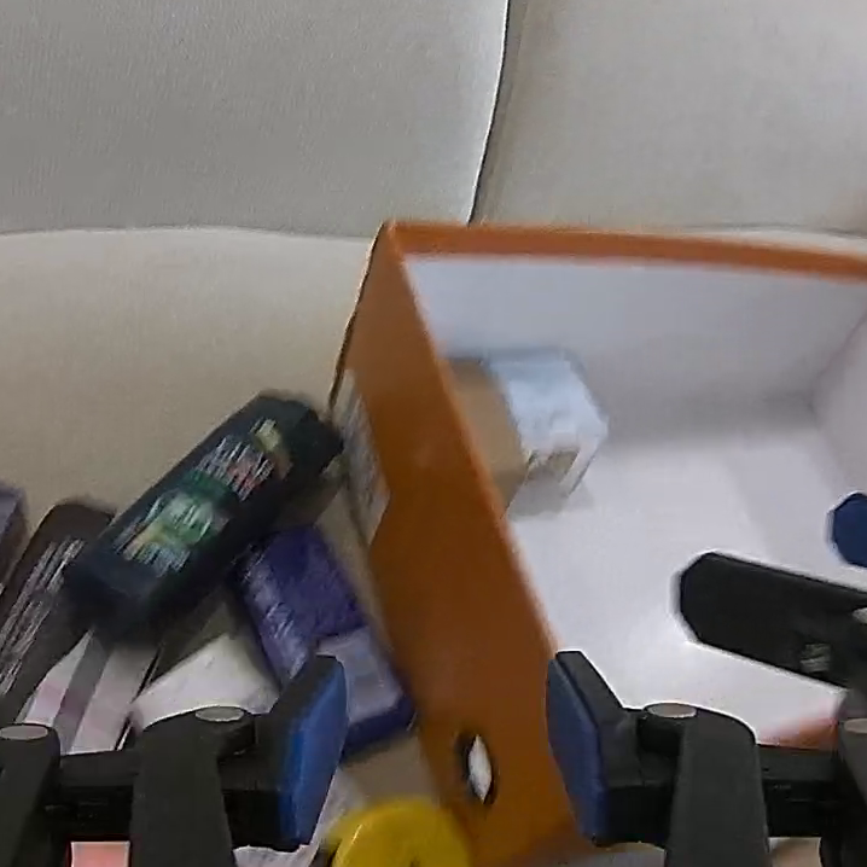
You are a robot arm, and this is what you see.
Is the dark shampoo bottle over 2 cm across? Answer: yes
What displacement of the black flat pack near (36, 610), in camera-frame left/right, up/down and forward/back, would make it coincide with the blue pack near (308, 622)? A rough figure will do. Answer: right: 9 cm, down: 1 cm, forward: 3 cm
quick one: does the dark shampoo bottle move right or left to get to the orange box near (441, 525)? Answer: right
